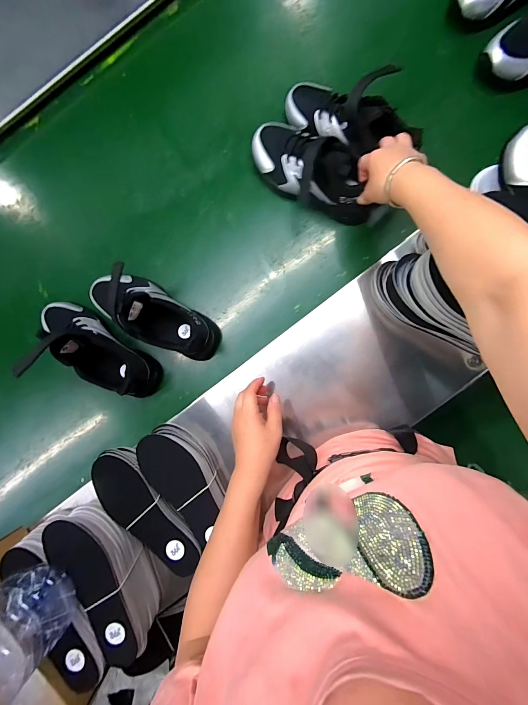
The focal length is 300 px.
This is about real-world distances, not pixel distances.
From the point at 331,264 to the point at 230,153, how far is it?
252 mm

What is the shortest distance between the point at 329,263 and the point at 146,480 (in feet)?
1.440

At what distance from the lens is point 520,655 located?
133 mm

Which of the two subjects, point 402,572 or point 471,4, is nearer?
point 402,572

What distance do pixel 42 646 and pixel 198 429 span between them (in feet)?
0.995

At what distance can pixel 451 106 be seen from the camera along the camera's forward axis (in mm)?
548

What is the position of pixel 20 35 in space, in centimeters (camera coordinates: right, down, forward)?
(-41.1, -53.4, 51.3)

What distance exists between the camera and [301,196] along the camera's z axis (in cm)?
44.1

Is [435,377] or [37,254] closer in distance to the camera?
[37,254]

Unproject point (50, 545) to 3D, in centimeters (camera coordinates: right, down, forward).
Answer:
(-28.6, 25.9, 40.8)

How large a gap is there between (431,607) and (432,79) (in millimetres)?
752

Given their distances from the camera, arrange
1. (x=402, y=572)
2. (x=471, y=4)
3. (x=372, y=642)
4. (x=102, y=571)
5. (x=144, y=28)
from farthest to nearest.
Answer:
(x=144, y=28)
(x=471, y=4)
(x=102, y=571)
(x=402, y=572)
(x=372, y=642)

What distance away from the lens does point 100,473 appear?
1.469ft

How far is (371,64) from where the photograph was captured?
51.4 centimetres

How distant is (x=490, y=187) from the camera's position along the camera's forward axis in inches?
16.74

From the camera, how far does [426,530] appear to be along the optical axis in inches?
7.56

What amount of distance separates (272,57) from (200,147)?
0.625 ft

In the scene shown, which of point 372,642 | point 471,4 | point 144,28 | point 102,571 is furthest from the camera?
point 144,28

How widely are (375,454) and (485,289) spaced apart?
0.665ft

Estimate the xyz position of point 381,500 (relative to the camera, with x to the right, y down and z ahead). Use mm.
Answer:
(89, 112, 231)

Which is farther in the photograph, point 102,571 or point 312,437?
point 312,437

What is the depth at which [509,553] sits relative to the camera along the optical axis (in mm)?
159

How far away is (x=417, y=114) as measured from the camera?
57.1 cm
